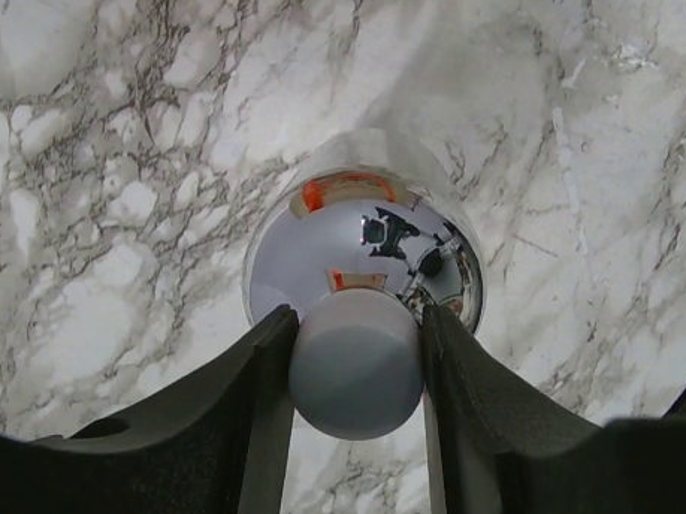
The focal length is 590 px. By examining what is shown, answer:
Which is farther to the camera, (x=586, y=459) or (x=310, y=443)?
(x=310, y=443)

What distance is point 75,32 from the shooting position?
34.2cm

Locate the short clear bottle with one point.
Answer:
(354, 365)

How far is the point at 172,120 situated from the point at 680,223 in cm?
30.9

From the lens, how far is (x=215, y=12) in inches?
13.04

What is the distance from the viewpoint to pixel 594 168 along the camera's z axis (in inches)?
13.11

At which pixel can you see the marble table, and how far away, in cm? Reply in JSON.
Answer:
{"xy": [653, 103], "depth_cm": 32.0}

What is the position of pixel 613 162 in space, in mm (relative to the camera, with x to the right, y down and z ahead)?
(159, -56, 331)

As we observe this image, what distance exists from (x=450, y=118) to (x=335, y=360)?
0.241m

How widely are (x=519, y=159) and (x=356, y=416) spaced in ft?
0.820

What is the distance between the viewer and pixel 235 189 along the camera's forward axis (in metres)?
0.357

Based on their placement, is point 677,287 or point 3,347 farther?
point 3,347

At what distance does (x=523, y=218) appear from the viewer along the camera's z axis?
34.5cm

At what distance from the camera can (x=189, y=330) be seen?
38.4 centimetres

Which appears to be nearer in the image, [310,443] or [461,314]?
[461,314]

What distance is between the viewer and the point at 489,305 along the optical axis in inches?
14.22

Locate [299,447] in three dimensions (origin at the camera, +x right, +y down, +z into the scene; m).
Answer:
(-0.029, 0.128, 0.400)

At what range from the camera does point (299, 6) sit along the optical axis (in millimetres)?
326

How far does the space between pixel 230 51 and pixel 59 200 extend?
0.141 metres
